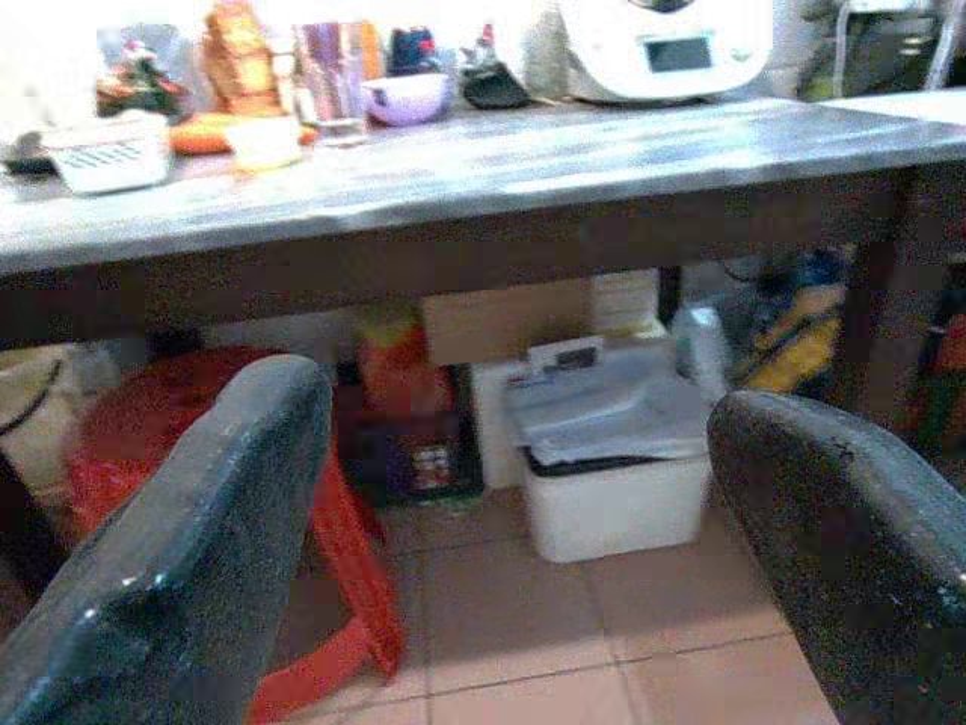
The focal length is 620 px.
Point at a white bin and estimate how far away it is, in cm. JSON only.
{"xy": [598, 514], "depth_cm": 100.8}
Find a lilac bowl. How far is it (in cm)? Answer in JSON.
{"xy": [403, 98], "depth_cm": 88.7}
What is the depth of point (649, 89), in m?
0.842
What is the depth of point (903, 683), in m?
0.062
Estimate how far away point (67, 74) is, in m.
1.011
